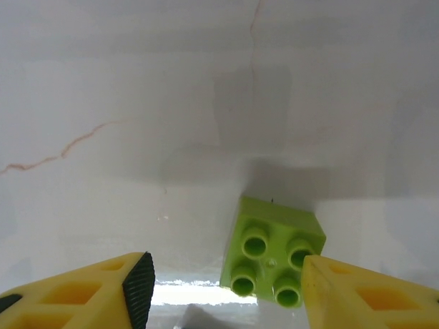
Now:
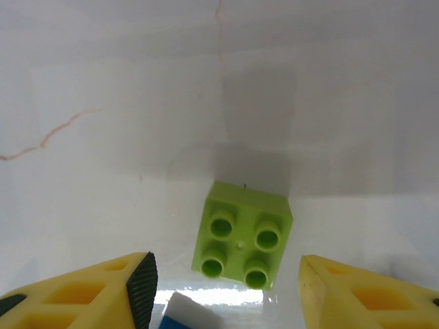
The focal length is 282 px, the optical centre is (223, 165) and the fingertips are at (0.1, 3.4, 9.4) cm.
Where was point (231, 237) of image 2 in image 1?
[264, 255]
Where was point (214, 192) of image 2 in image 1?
[246, 208]
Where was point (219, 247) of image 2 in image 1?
[250, 264]
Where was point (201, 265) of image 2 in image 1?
[232, 283]
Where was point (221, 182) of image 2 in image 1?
[249, 196]
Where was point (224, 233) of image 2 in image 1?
[258, 252]
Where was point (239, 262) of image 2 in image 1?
[270, 279]
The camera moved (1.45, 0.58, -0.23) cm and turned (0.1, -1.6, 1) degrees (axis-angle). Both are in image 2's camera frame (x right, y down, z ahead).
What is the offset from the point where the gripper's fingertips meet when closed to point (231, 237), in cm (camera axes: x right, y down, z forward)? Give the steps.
In image 1: (264, 255)
Lens distortion: small
Without the rotation = (264, 255) rotated by (-0.1, 1.6, -1) degrees = (274, 255)
Parallax in x = 274 − 231 = 43 px
Pixels from centre = 274 − 223 = 51 px
Depth = (focal length × move right − pixels from centre × move ahead) / parallax = (282 × 1.45 − 51 × (-0.23)) / 43 = (408.9 − (-11.73)) / 43 = 420.63 / 43 = 9.8 cm
Right of the camera = (x − centre x) × depth / focal length = (231 − 223) × 9.8 / 282 = 0.3 cm
Down from the camera = (y − centre y) × depth / focal length = (237 − 165) × 9.8 / 282 = 2.5 cm
From the fingertips = (right, down, depth) − fingertips = (0.3, 2.5, 9.8) − (0.1, 3.4, 9.4) = (0.2, -0.9, 0.4) cm
Is that point where the fingertips would close? maybe
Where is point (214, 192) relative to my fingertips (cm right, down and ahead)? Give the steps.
In image 1: (246, 208)
Lens distortion: small
Without the rotation = (246, 208) rotated by (-0.1, 1.6, -1) degrees = (255, 208)
Parallax in x = 255 − 214 = 41 px
Pixels from centre = 255 − 223 = 32 px
Depth = (focal length × move right − pixels from centre × move ahead) / parallax = (282 × 1.45 − 32 × (-0.23)) / 41 = (408.9 − (-7.36)) / 41 = 416.26 / 41 = 10.2 cm
Right of the camera = (x − centre x) × depth / focal length = (214 − 223) × 10.2 / 282 = -0.3 cm
Down from the camera = (y − centre y) × depth / focal length = (192 − 165) × 10.2 / 282 = 1.0 cm
From the fingertips = (right, down, depth) − fingertips = (-0.3, 1.0, 10.2) − (0.1, 3.4, 9.4) = (-0.4, -2.4, 0.8) cm
Is that point where the fingertips would close? no
